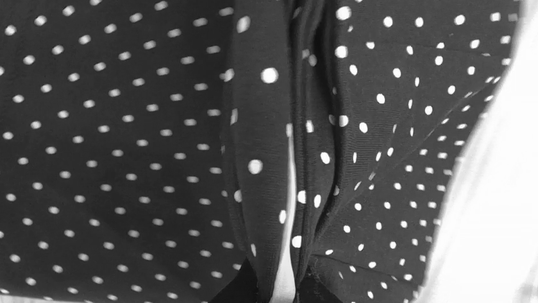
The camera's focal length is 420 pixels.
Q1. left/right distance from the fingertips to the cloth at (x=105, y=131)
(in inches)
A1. 3.2 left

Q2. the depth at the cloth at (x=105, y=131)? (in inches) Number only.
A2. 7.5

